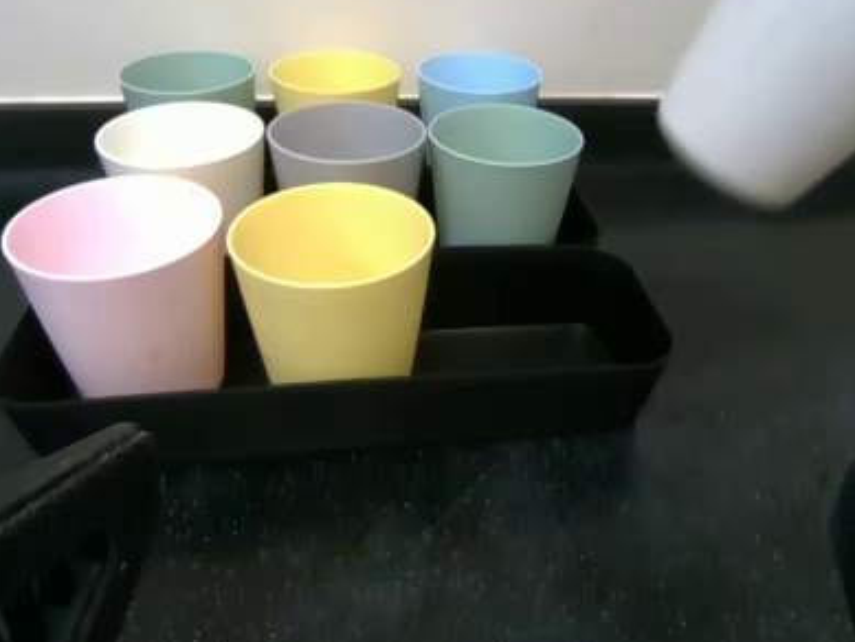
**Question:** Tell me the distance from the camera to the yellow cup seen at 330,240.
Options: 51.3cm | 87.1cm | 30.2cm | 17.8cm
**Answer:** 30.2cm

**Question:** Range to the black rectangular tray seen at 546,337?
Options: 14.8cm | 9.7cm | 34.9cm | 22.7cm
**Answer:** 34.9cm

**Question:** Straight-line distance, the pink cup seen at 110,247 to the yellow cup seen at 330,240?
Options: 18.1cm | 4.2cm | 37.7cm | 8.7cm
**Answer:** 8.7cm

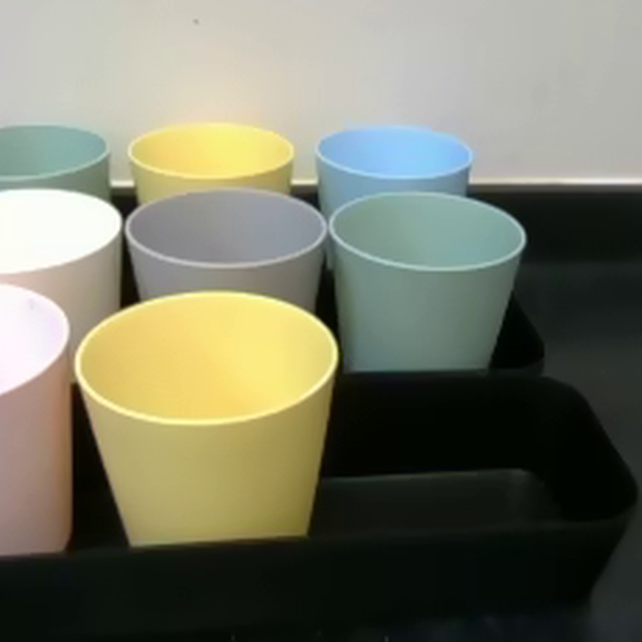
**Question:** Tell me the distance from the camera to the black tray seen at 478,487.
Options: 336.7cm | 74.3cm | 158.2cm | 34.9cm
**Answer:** 34.9cm

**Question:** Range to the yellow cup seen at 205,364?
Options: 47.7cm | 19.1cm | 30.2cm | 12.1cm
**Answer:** 30.2cm

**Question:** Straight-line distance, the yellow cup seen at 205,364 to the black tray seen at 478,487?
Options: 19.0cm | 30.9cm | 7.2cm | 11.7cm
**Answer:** 11.7cm

